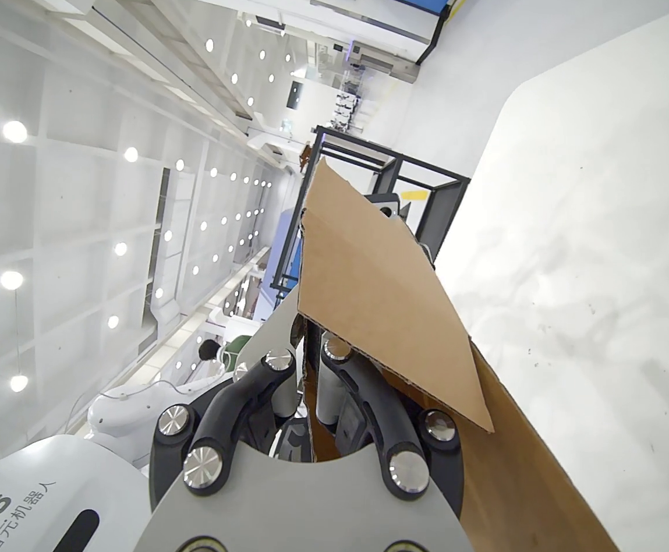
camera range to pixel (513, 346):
0.394 m
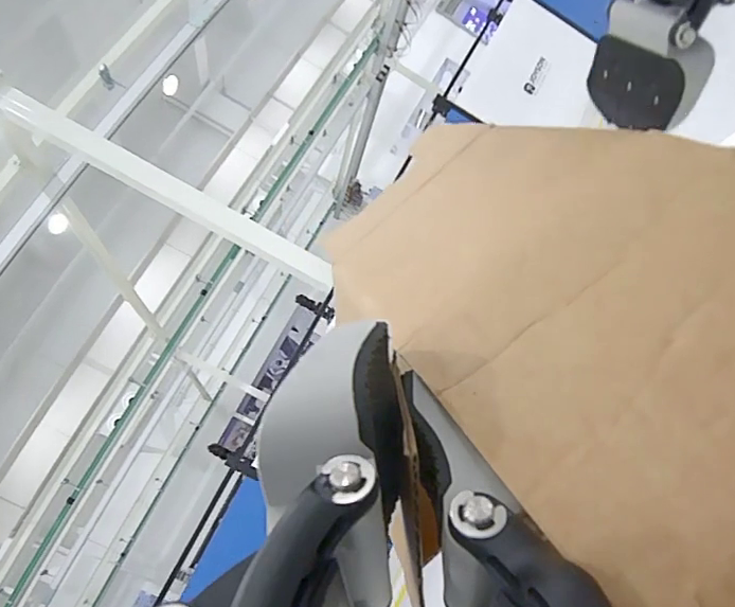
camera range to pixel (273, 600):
0.067 m
